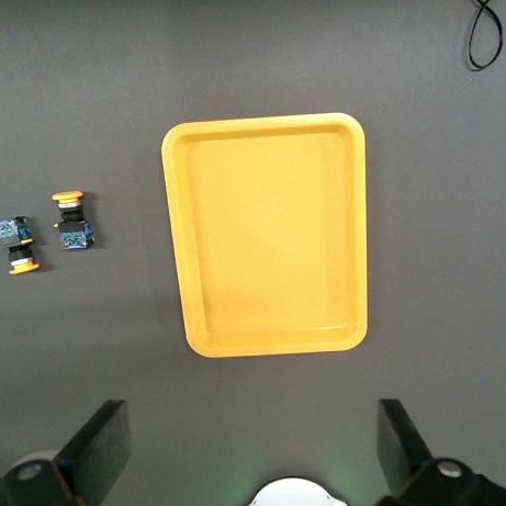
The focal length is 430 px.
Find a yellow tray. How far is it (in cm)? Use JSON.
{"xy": [266, 191], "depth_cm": 59.3}
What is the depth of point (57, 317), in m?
0.654
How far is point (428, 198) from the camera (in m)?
0.593
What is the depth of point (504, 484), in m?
0.719
